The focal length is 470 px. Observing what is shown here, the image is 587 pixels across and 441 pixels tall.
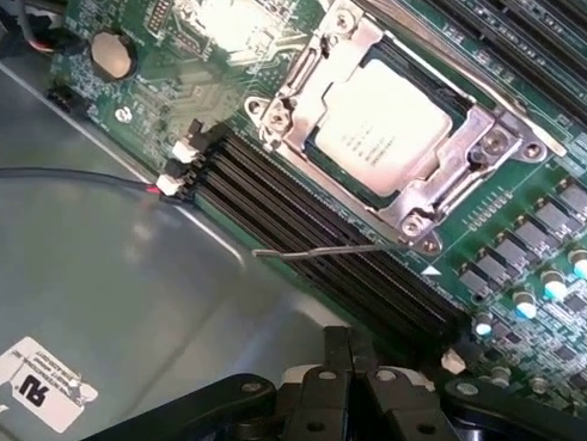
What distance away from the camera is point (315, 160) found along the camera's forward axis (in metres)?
0.199

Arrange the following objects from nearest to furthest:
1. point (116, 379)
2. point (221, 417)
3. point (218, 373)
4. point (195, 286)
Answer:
point (221, 417), point (116, 379), point (218, 373), point (195, 286)

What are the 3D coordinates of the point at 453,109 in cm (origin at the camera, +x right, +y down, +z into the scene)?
(5.8, -4.0, 16.6)

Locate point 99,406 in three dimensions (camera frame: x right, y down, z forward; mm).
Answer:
(-63, 60, 155)

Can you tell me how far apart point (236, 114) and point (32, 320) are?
0.112m

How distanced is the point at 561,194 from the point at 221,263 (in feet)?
0.482

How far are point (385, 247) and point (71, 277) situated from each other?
5.06 inches

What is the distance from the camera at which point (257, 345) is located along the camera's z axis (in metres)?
0.206

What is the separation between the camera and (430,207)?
19.0cm

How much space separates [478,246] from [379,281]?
4.7 centimetres

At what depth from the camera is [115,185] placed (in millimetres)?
223

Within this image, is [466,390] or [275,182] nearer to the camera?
[466,390]

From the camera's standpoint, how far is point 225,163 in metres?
0.215

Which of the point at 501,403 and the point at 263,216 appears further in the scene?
the point at 263,216

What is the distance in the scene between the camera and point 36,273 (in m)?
0.173

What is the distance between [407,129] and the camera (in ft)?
0.572

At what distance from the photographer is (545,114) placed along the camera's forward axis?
0.161 meters

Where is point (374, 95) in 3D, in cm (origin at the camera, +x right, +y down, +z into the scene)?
(3.0, -4.7, 17.3)

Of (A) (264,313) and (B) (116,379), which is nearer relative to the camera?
(B) (116,379)

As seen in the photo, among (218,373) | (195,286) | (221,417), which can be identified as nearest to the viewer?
(221,417)

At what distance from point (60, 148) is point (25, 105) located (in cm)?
2.9

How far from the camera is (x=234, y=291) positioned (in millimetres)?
219
